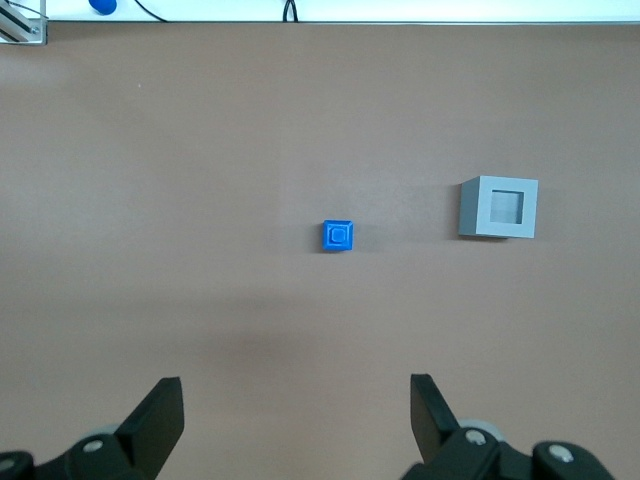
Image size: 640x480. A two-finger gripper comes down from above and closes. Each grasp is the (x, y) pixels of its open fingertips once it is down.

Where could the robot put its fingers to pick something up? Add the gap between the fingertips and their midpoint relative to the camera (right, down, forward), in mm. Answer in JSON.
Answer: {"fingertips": [[317, 235], [357, 236]], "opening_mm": 64, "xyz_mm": [21, -8, 624]}

